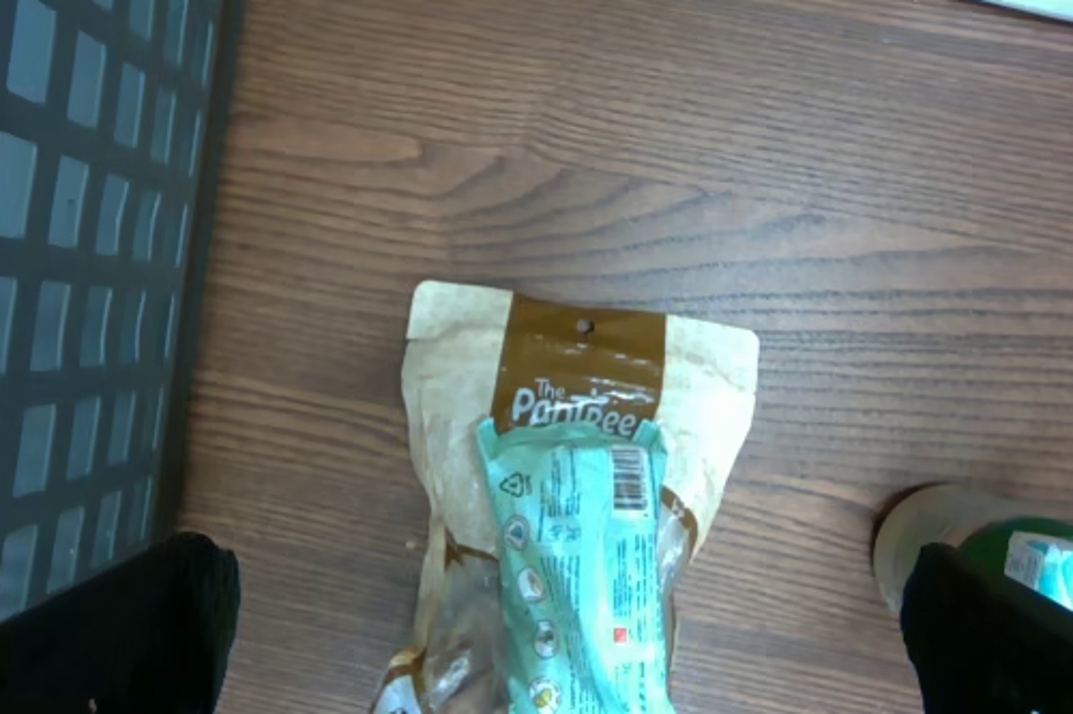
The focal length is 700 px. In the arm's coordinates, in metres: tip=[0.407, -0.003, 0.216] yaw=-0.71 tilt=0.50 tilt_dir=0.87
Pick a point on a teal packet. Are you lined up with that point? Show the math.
Teal packet: at (576, 477)
Spot straight below the gripper: (563, 433)
Gap right in the picture ~ 0.005 m
Gap up in the picture ~ -0.015 m
Picture right, in the arm's axes = (cos(yaw), sin(yaw)) = (cos(-0.71), sin(-0.71)) = (0.758, -0.652)
Picture up, in the arm's axes = (-sin(yaw), cos(yaw)) = (0.652, 0.758)
Move = gap right * picture right + gap up * picture up = 0.005 * (0.758, -0.652) + (-0.015) * (0.652, 0.758) = (-0.006, -0.015) m
New position = tip + move = (0.407, -0.003) + (-0.006, -0.015) = (0.401, -0.018) m
Length of the move = sqrt((-0.006)**2 + (-0.015)**2) = 0.016 m
Lined up (within 0.02 m)? 0.016 < 0.02, so yes
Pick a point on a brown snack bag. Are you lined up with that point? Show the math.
Brown snack bag: at (524, 361)
Spot straight below the gripper: (563, 433)
Gap right in the picture ~ -0.016 m
Gap up in the picture ~ 0.028 m
Picture right, in the arm's axes = (cos(yaw), sin(yaw)) = (cos(-0.71), sin(-0.71)) = (0.758, -0.652)
Picture up, in the arm's axes = (-sin(yaw), cos(yaw)) = (0.652, 0.758)
Move = gap right * picture right + gap up * picture up = -0.016 * (0.758, -0.652) + 0.028 * (0.652, 0.758) = (0.006, 0.032) m
New position = tip + move = (0.407, -0.003) + (0.006, 0.032) = (0.413, 0.029) m
Length of the move = sqrt(0.006**2 + 0.032**2) = 0.033 m
Lined up (within 0.02 m)? 0.033 >= 0.02, so no
